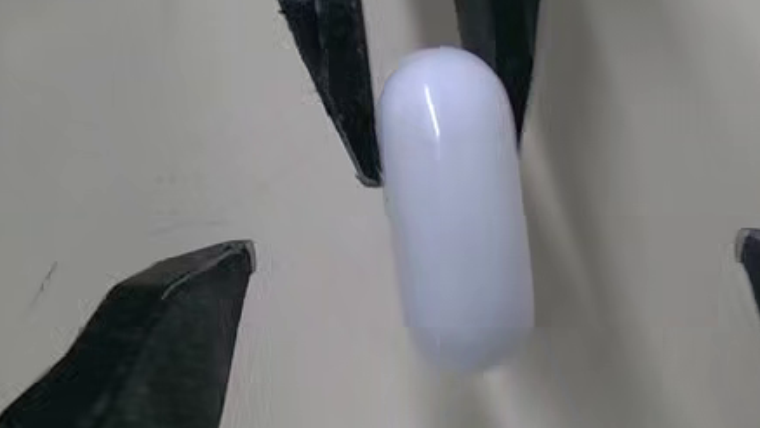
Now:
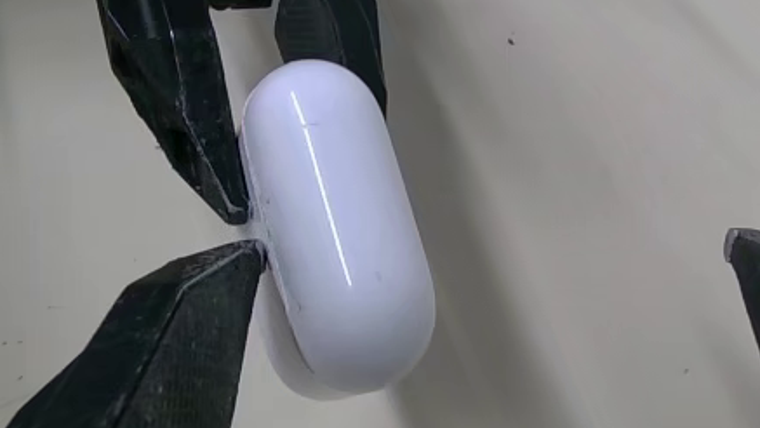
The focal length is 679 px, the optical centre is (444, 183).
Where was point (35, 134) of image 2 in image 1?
out of view
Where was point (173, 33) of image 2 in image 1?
moved
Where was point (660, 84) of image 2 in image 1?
out of view
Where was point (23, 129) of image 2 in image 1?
out of view
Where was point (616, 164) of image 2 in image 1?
out of view
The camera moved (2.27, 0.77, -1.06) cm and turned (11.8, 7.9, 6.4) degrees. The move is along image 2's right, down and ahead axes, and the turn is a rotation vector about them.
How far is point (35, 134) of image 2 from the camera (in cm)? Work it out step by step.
In image 1: out of view, so can't triangulate
Estimated depth ≈ 22.3 cm
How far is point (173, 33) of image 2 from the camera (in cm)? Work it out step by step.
In image 1: it moved, so can't triangulate
Estimated depth ≈ 12.0 cm
